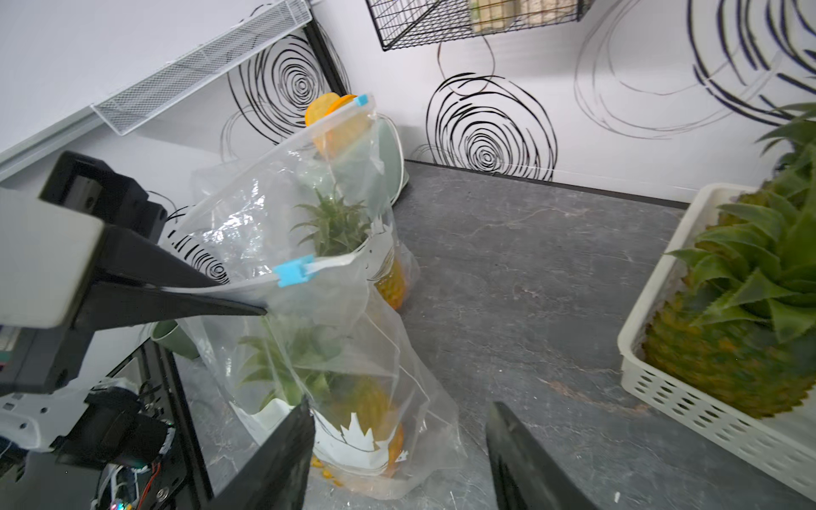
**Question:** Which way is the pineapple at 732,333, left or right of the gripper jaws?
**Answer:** To grasp the pineapple at 732,333, the jaws have to slide right.

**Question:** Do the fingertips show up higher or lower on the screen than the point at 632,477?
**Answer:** The fingertips are higher in the shot.

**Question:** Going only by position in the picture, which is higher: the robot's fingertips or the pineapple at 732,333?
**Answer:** In the picture, the pineapple at 732,333 appears higher than the robot's fingertips.

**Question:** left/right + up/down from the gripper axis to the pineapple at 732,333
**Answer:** The sideways and vertical offset from the gripper's axis to the pineapple at 732,333 is 239 mm right and 52 mm down.

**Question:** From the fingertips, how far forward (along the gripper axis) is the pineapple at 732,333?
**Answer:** To be level with the pineapple at 732,333, the gripper must still advance 99 mm.

